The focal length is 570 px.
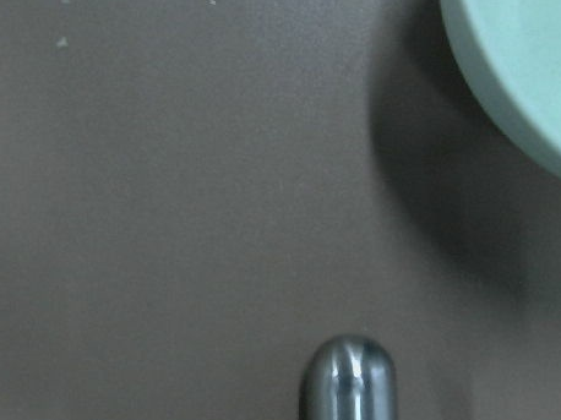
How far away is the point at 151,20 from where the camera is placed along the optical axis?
6.75 inches

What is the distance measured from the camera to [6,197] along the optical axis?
0.169m

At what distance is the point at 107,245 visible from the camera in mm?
169

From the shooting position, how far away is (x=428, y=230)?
17.2 centimetres

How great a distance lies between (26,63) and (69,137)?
2.6 cm

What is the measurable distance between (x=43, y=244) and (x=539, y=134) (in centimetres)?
13.7

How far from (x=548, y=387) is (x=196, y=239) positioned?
115 mm

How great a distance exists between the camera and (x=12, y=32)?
0.170m

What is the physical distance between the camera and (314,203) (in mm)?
171

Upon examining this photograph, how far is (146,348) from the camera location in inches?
6.64

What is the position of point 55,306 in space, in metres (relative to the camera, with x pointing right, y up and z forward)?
(-0.066, -0.028, 0.168)

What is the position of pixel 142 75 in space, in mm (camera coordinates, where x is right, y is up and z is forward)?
(-42, 41, 171)

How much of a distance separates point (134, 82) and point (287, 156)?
2.02 inches

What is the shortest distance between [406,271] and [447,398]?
0.040 m

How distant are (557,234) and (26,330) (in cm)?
16.2

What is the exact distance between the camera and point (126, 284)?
0.169m

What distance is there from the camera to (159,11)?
0.172m

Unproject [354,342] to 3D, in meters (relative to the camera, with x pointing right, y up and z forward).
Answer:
(0.020, -0.036, 0.157)
